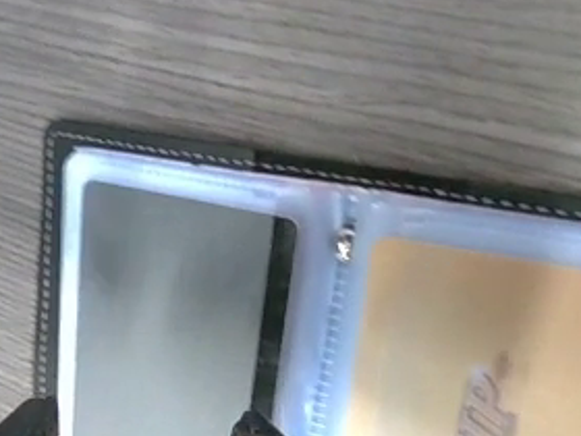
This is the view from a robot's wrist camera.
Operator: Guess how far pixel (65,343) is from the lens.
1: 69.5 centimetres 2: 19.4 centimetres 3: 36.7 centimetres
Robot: 2: 19.4 centimetres
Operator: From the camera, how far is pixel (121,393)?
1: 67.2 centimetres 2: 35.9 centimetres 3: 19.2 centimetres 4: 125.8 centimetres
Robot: 3: 19.2 centimetres
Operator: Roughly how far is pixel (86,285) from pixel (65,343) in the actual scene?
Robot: 1.6 centimetres
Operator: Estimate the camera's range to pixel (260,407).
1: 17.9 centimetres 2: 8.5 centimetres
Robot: 1: 17.9 centimetres
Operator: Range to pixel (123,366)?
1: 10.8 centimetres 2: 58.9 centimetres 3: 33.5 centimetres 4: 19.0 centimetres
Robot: 4: 19.0 centimetres
